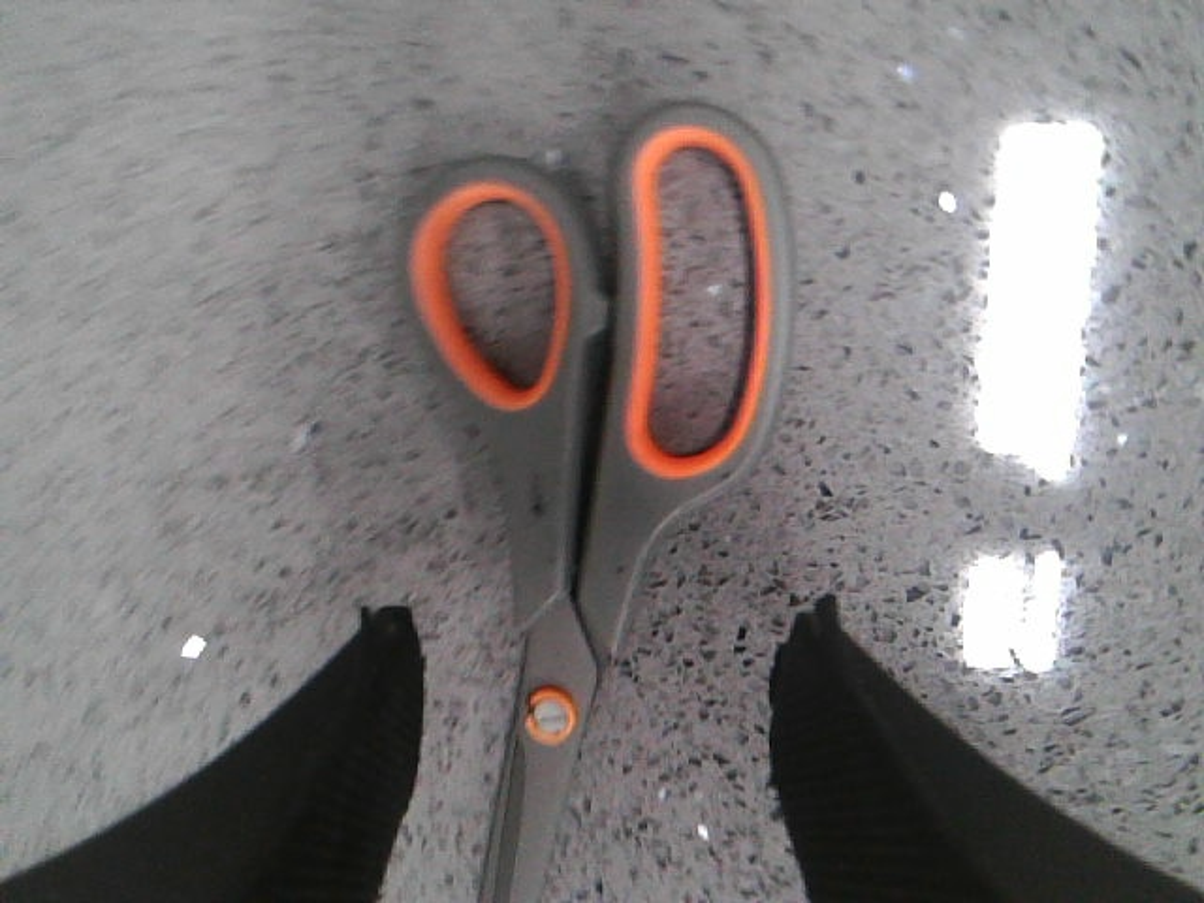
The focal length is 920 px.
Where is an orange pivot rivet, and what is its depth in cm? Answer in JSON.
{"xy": [550, 706], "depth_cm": 18.9}
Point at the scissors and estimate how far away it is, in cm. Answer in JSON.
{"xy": [591, 484], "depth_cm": 18.2}
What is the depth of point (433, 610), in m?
0.201
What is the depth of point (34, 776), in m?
0.226
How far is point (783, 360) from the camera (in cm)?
17.1
